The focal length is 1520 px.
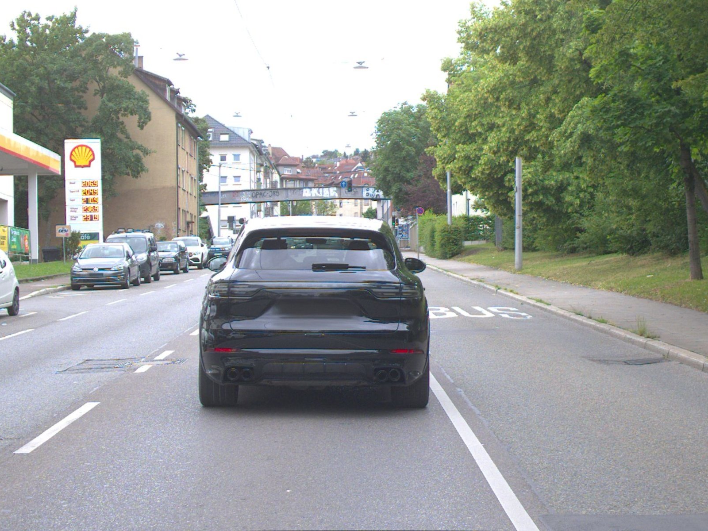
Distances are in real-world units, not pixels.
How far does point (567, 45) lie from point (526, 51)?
1.30 metres

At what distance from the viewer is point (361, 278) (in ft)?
39.2

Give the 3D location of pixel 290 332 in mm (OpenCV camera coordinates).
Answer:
(-496, 524, 11906)

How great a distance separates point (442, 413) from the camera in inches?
504

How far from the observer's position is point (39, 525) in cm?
794

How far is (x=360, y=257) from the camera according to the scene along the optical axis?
1217cm

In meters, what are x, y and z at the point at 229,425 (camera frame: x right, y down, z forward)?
(-0.99, 1.26, 12.01)

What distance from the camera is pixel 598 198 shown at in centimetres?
5444

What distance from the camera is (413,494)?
355 inches

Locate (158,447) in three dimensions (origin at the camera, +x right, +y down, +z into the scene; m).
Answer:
(-1.41, 1.30, 10.92)

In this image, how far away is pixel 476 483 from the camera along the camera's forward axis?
9.38m

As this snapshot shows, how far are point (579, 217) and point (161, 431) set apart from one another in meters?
44.2

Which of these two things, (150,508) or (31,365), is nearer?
(150,508)

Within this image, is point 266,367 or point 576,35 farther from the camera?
point 576,35

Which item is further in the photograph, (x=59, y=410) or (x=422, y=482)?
(x=59, y=410)

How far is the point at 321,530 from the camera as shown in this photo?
7.89 m

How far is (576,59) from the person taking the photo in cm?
4172

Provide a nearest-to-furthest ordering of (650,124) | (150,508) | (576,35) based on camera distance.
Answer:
(150,508)
(650,124)
(576,35)

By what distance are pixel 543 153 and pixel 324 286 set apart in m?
35.6

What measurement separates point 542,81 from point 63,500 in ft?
131

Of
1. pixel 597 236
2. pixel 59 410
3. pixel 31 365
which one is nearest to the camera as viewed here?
pixel 59 410

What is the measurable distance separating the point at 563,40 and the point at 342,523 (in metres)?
35.2

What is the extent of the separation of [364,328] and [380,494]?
9.68 ft
